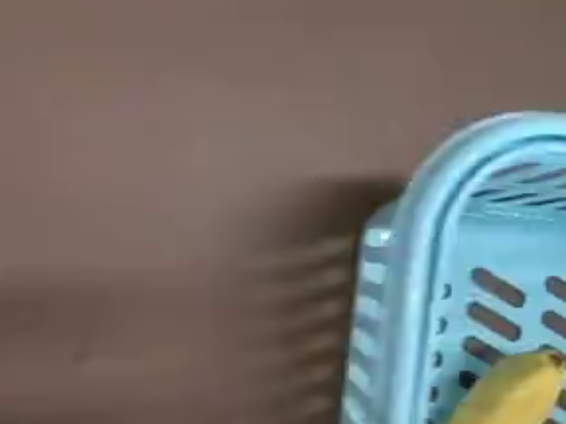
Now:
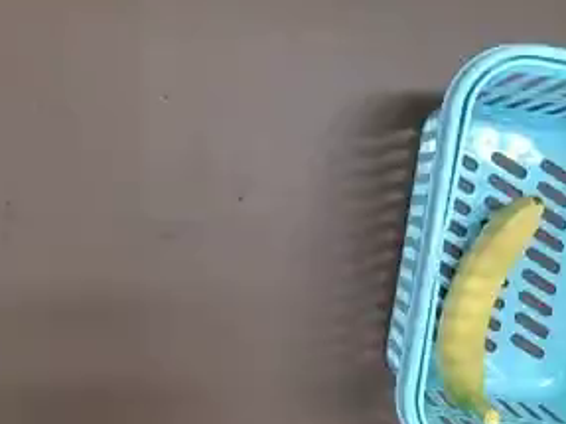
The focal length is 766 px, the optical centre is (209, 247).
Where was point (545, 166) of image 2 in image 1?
[551, 286]
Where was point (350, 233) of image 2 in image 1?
[257, 403]
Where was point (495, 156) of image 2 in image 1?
[477, 274]
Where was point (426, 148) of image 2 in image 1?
[372, 274]
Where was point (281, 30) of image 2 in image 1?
[135, 88]
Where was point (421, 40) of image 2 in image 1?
[355, 98]
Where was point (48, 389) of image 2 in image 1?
out of view
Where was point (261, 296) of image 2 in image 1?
out of view
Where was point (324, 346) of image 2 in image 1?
out of view
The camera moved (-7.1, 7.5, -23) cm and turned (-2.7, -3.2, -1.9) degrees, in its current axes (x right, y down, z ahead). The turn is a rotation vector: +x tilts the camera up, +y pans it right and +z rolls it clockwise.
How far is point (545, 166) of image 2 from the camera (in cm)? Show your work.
Same point in image 1: (551, 286)
Lens distortion: small
Corrected for the turn = (551, 286) rotated by (2.7, 3.2, 1.9) degrees = (602, 263)
Disparity in y = 263 − 166 = 97 px
Pixels from centre = 263 − 247 = 16 px
Depth = (focal length × move down − pixels from centre × move ahead) ÷ disparity = (766 × 7.5 − 16 × (-23)) ÷ 97 = (5745 − (-368)) ÷ 97 = 6113 ÷ 97 = 63.0 cm
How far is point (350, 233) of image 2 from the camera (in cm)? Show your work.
Same point in image 1: (257, 403)
Lens distortion: small
Corrected for the turn = (257, 403) rotated by (2.7, 3.2, 1.9) degrees = (295, 369)
Disparity in y = 369 − 233 = 136 px
Pixels from centre = 369 − 247 = 122 px
Depth = (focal length × move down − pixels from centre × move ahead) ÷ disparity = (766 × 7.5 − 122 × (-23)) ÷ 136 = (5745 − (-2806)) ÷ 136 = 8551 ÷ 136 = 62.9 cm
